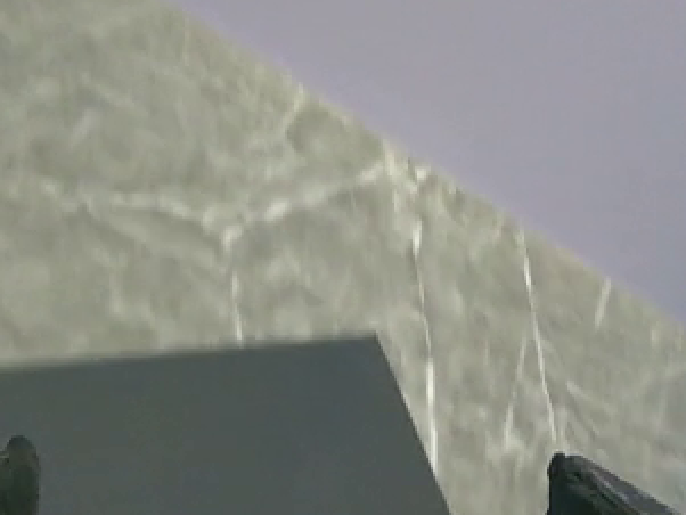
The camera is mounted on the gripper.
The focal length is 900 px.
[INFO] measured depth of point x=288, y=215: 531mm
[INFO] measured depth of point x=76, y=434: 327mm
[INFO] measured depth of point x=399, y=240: 579mm
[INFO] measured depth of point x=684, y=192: 647mm
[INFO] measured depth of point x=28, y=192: 433mm
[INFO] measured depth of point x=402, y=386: 506mm
